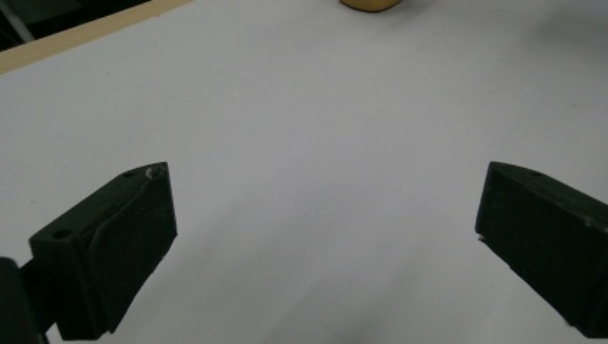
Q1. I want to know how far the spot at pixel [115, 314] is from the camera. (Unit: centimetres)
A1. The depth is 6.4 cm.

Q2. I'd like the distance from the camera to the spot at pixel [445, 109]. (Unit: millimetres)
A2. Around 225 mm.

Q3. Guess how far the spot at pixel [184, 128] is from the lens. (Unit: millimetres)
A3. It's about 215 mm away.

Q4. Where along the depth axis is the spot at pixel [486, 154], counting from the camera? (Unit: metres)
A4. Looks like 0.195 m.

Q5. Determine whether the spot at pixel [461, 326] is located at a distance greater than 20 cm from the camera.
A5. No.

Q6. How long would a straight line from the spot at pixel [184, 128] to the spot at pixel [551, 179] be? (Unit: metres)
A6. Around 0.202 m.

